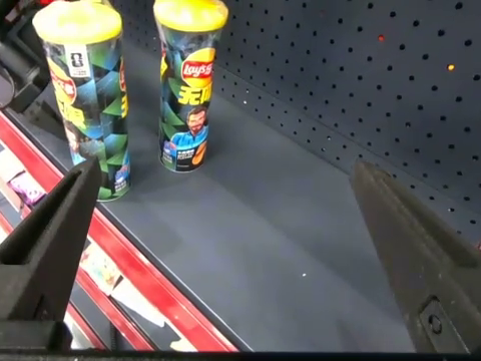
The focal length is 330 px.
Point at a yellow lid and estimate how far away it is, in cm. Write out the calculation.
Position in the image: (187, 15)
Edges: (155, 16), (227, 16)
Apparent size = 227 - 155 = 72 px
Actual size ≈ 6.6 cm
Distance from the camera = focal length * actual size / apparent size = 330 * 6.6 / 72 = 30.2 cm
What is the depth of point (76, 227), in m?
0.104
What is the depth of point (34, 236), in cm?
8.9
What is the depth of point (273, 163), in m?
0.480
